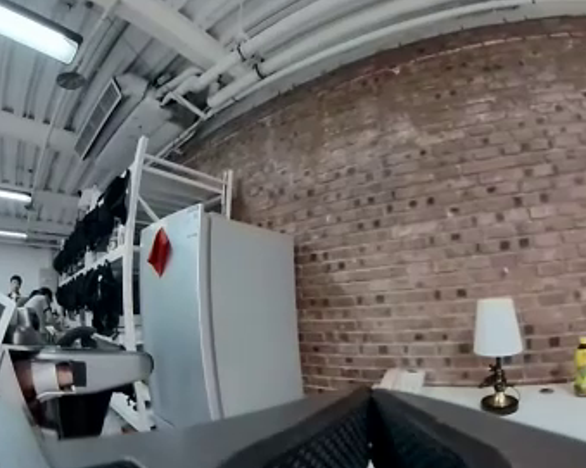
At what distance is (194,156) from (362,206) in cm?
170.8

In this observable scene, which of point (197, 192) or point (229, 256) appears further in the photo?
point (197, 192)

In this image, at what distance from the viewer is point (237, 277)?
3.405 ft

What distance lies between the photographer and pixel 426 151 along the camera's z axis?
1068 millimetres

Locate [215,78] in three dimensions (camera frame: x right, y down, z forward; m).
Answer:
(-0.534, -0.974, 1.608)

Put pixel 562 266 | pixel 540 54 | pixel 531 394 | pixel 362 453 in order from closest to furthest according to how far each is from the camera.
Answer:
pixel 362 453, pixel 531 394, pixel 562 266, pixel 540 54

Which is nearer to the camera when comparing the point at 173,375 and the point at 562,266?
the point at 562,266

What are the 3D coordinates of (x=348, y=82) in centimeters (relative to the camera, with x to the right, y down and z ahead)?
(28.0, -91.2, 143.6)

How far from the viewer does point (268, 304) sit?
1.15m

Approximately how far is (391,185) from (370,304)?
1.862 feet

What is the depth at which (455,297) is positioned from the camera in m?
0.88

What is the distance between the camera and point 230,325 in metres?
0.96

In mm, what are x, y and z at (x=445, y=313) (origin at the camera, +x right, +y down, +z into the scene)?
(605, 326, 899)

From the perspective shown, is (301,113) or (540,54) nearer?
(540,54)

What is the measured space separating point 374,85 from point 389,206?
2.406 ft

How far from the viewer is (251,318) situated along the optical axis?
1.05 metres

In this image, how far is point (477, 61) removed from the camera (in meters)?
0.97

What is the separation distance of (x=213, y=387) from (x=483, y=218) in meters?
1.21

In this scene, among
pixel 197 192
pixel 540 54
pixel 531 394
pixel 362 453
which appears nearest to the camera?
pixel 362 453

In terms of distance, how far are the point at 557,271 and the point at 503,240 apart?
0.25m

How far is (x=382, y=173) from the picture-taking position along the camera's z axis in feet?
3.88

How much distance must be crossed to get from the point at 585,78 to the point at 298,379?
2.05 meters

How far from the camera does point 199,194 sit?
177.0 centimetres
